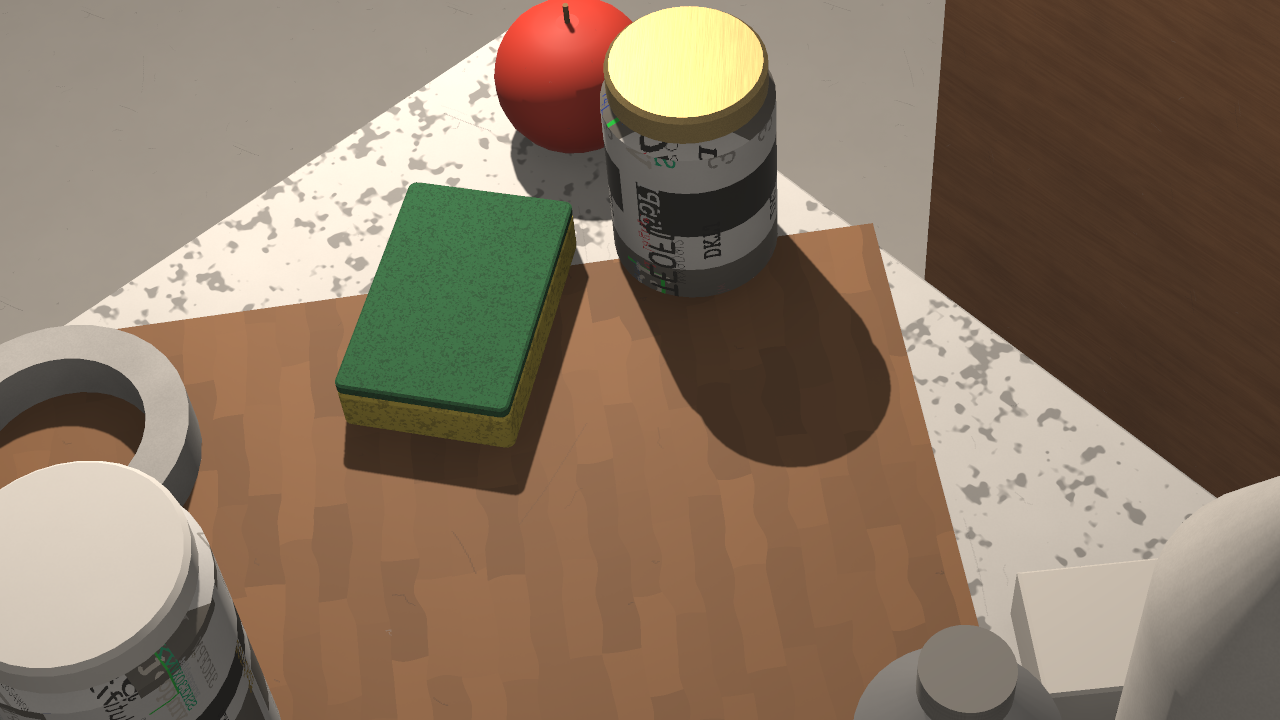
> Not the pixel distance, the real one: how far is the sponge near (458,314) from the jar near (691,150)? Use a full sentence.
distance from the sponge near (458,314) to the jar near (691,150) is roughly 12.4 centimeters
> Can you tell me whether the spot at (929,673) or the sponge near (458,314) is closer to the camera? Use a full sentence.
Of the spot at (929,673) and the sponge near (458,314), nearest the camera position is the spot at (929,673).
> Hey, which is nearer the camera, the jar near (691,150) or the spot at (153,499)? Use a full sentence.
Comparing how far the jar near (691,150) and the spot at (153,499) are from the camera, the nearer is the spot at (153,499).
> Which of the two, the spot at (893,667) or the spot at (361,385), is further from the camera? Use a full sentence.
Between the spot at (893,667) and the spot at (361,385), the one lying at greater depth is the spot at (361,385).
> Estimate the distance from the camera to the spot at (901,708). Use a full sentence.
Along the camera's viewing axis, the spot at (901,708) is 66.0 centimeters out.
